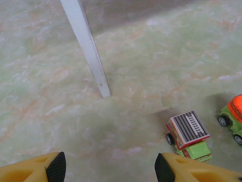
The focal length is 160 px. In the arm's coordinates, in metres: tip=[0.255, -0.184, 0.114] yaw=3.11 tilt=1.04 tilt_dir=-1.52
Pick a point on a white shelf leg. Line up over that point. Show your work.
White shelf leg: pixel (86, 45)
Going straight down, the gripper lands at: (123, 171)
Gap right in the image ≈ -0.024 m
Gap up in the image ≈ 0.092 m
Image right, in the arm's axes = (cos(yaw), sin(yaw)) = (cos(3.11), sin(3.11)) = (-1.000, 0.032)
Image up, in the arm's axes = (-sin(yaw), cos(yaw)) = (-0.032, -1.000)
Move = gap right · image right + gap up · image up = -0.024 · (-1.000, 0.032) + 0.092 · (-0.032, -1.000) = (0.021, -0.093) m
Goal = tip + move = (0.255, -0.184) + (0.021, -0.093) = (0.276, -0.277) m
Distance to move = √(0.021² + (-0.093)²) = 0.095 m
Lined up to begin with (within 0.02 m)? 0.095 ≥ 0.02, so no
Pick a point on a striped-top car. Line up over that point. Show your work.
Striped-top car: pixel (188, 133)
Going straight down, the gripper lands at: (123, 171)
Gap right in the image ≈ 0.065 m
Gap up in the image ≈ 0.028 m
Image right, in the arm's axes = (cos(yaw), sin(yaw)) = (cos(3.11), sin(3.11)) = (-1.000, 0.032)
Image up, in the arm's axes = (-sin(yaw), cos(yaw)) = (-0.032, -1.000)
Move = gap right · image right + gap up · image up = 0.065 · (-1.000, 0.032) + 0.028 · (-0.032, -1.000) = (-0.066, -0.026) m
Goal = tip + move = (0.255, -0.184) + (-0.066, -0.026) = (0.189, -0.210) m
Distance to move = √((-0.066)² + (-0.026)²) = 0.071 m
Lined up to begin with (within 0.02 m)? 0.071 ≥ 0.02, so no
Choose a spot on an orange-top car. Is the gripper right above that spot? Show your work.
Orange-top car: pixel (234, 112)
Going straight down, the gripper lands at: (123, 171)
Gap right in the image ≈ 0.116 m
Gap up in the image ≈ 0.052 m
Image right, in the arm's axes = (cos(yaw), sin(yaw)) = (cos(3.11), sin(3.11)) = (-1.000, 0.032)
Image up, in the arm's axes = (-sin(yaw), cos(yaw)) = (-0.032, -1.000)
Move = gap right · image right + gap up · image up = 0.116 · (-1.000, 0.032) + 0.052 · (-0.032, -1.000) = (-0.118, -0.048) m
Goal = tip + move = (0.255, -0.184) + (-0.118, -0.048) = (0.137, -0.232) m
Distance to move = √((-0.118)² + (-0.048)²) = 0.127 m
Lined up (within 0.02 m)? 0.127 ≥ 0.02, so no
